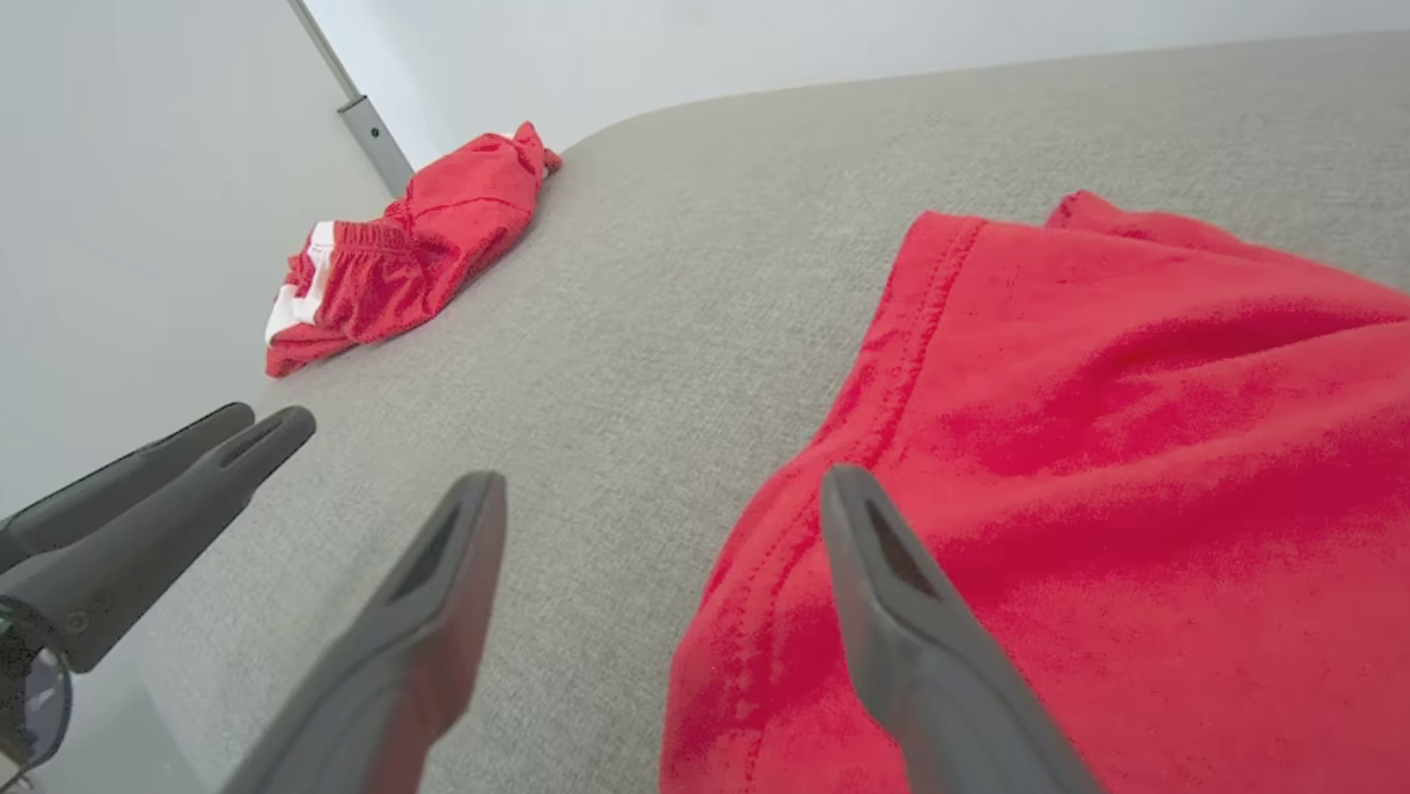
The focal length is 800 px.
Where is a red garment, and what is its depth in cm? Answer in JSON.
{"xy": [375, 274], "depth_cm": 42.6}
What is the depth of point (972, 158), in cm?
31.0
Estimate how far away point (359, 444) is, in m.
0.374
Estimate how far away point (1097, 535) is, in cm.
15.5
